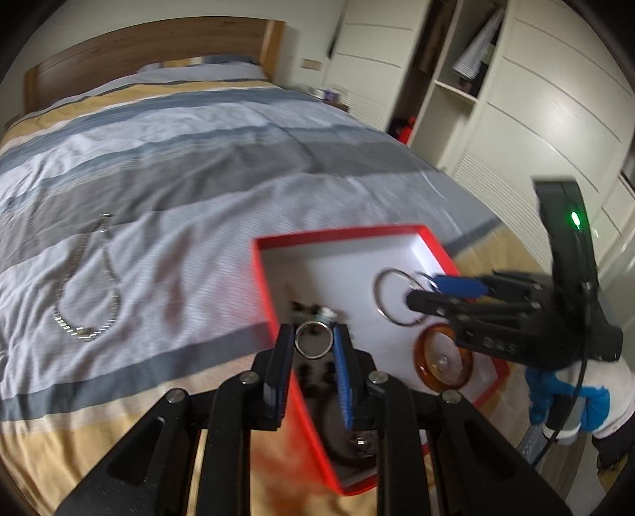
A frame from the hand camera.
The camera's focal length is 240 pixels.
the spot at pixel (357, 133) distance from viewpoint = 57.6 cm
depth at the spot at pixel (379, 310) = 22.7 cm
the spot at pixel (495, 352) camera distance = 10.3 cm
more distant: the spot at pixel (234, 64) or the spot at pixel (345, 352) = the spot at pixel (234, 64)
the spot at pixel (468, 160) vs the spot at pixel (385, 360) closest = the spot at pixel (385, 360)
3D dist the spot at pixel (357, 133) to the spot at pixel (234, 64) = 109.9 cm
